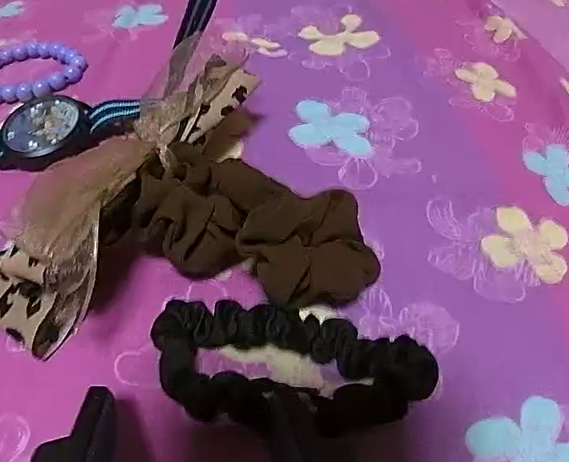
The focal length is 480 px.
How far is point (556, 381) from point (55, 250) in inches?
6.36

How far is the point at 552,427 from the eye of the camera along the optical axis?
0.129m

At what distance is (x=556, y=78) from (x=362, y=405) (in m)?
0.262

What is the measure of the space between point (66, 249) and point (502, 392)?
136mm

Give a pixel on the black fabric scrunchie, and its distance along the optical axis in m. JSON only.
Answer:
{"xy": [296, 363], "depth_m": 0.138}

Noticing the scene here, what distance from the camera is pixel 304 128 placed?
0.687 ft

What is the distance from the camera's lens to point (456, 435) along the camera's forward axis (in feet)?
0.415

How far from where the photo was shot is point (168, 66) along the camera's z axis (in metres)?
0.191

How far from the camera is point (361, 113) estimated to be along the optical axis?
0.719 ft

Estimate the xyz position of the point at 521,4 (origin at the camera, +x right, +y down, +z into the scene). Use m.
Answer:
(0.214, -0.196, 0.349)

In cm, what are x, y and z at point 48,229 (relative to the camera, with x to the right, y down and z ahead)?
(-6.3, -0.1, 12.0)

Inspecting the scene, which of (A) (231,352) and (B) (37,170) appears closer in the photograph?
(A) (231,352)

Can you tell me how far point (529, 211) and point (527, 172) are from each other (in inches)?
1.04

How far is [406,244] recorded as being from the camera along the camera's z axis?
17.1cm

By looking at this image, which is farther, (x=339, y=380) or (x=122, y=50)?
(x=122, y=50)

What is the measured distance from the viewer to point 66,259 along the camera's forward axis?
114 millimetres

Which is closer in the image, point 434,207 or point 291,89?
point 434,207

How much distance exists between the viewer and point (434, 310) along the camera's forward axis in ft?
0.503
